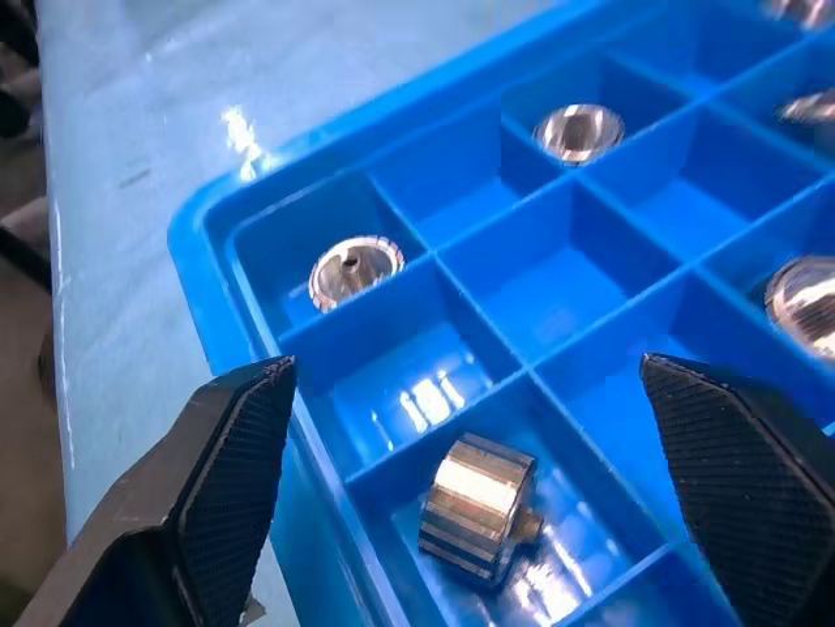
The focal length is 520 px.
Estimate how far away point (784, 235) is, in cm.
15.4
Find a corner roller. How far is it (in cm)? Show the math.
Location: (354, 268)
Endpoints: (309, 291), (391, 243)
Apparent size = sqrt((391 - 309)^2 + (291 - 243)^2) = 95 px
Real size: about 3.2 cm
Depth = focal length * real size / apparent size = 520 * 3.2 / 95 = 17.5 cm
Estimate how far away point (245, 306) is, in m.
0.15
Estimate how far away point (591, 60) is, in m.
0.20
